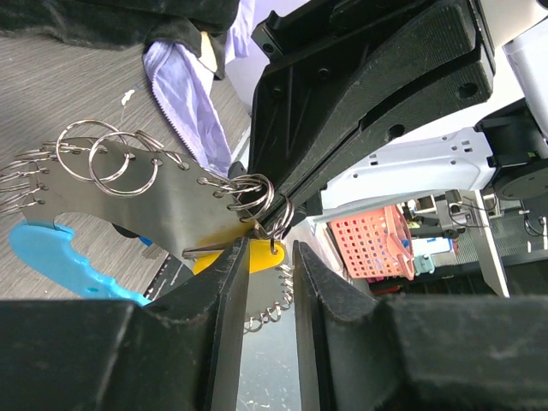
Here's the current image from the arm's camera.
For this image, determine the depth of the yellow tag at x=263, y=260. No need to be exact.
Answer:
6 in
